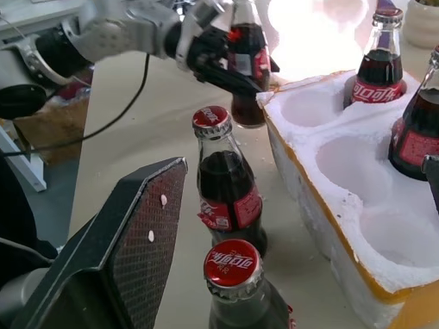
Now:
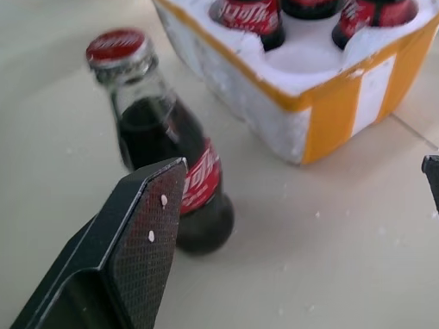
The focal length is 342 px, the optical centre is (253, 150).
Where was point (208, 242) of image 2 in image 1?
out of view
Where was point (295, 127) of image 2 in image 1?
[382, 312]
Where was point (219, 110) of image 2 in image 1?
[306, 239]
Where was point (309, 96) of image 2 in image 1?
[404, 295]
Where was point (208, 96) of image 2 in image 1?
[298, 219]
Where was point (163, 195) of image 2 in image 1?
on the gripper
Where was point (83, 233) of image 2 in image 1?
on the gripper
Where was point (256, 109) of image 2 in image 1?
[345, 271]
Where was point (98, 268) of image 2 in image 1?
on the gripper
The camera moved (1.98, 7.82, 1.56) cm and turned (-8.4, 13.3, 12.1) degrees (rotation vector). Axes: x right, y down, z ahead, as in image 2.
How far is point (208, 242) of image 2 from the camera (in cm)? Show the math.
Same point in image 1: out of view, so can't triangulate
Depth ~ 25.6 cm
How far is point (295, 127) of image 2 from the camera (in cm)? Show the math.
Same point in image 1: (382, 312)
Lens distortion: small
Without the rotation = (382, 312) rotated by (8.4, -13.3, -12.1) degrees = (316, 228)
Disparity in y = 228 - 127 = 101 px
Pixels from centre = 228 - 150 = 78 px
Depth = (focal length * move down - pixels from centre * move ahead) / disparity = (342 * 7.82 - 78 * 1.56) / 101 = (2674.44 - 121.68) / 101 = 2552.76 / 101 = 25.3 cm
